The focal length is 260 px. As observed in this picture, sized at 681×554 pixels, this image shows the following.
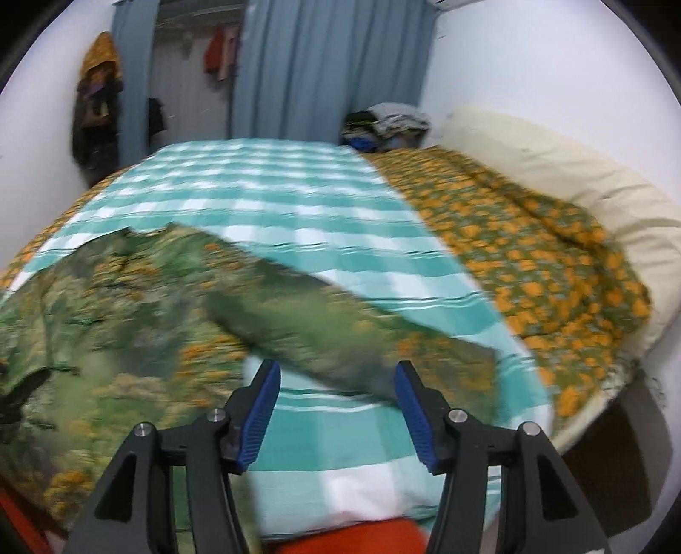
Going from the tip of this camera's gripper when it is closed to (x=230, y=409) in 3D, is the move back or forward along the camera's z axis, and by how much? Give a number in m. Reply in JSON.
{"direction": "back", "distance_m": 0.050}

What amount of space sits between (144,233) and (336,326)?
522 mm

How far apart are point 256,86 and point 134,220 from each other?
1972 mm

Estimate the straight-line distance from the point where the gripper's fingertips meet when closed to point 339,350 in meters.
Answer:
0.18

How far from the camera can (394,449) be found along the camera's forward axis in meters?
0.25

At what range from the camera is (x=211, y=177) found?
0.84 meters

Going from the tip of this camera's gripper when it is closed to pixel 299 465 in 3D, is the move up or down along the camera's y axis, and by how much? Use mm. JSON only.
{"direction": "down", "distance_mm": 136}

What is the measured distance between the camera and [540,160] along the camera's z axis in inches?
26.87

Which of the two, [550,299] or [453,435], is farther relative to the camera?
[550,299]

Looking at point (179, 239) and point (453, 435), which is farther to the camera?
point (179, 239)

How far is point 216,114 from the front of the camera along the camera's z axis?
9.461 feet

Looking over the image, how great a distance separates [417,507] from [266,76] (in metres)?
2.67

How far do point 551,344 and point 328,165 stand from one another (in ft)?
3.71

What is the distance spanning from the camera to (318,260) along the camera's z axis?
527 mm

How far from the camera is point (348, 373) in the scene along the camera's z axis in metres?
0.29

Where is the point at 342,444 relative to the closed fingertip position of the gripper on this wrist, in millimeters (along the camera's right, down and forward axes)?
(5, 124, 119)

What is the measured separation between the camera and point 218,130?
10.024ft

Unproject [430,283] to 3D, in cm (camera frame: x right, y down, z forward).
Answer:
(19.5, -2.4, 51.4)

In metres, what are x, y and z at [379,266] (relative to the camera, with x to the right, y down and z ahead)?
(0.091, -0.059, 0.538)

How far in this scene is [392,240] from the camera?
640 mm

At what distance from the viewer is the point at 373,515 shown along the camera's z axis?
0.20 metres

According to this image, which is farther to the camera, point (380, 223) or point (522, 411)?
point (380, 223)

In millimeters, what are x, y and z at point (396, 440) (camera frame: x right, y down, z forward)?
(68, 164, 257)

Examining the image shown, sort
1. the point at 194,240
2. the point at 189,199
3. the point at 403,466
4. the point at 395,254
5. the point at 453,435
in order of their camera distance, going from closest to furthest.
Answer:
the point at 453,435
the point at 403,466
the point at 194,240
the point at 395,254
the point at 189,199

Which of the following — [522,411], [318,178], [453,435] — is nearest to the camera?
[453,435]

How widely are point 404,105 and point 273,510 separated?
264.5 centimetres

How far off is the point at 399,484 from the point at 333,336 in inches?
7.69
